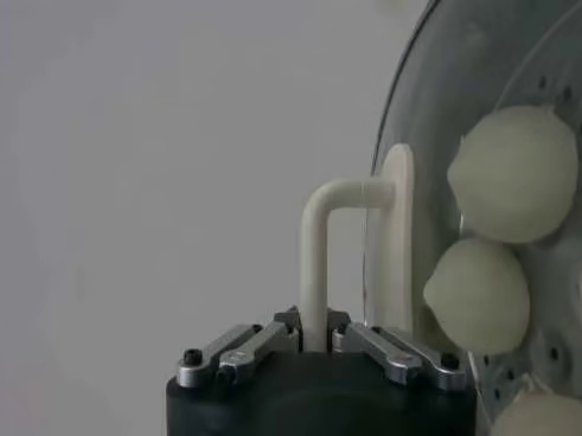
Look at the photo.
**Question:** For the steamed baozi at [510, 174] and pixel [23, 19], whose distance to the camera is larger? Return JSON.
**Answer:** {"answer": "pixel [23, 19]"}

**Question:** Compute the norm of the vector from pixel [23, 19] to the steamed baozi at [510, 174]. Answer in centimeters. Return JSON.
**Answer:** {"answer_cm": 56.3}

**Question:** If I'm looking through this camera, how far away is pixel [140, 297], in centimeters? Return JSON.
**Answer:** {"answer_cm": 46.4}

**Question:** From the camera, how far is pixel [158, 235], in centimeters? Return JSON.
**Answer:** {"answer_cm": 47.1}

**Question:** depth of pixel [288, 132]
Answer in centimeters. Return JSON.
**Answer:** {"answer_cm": 47.6}

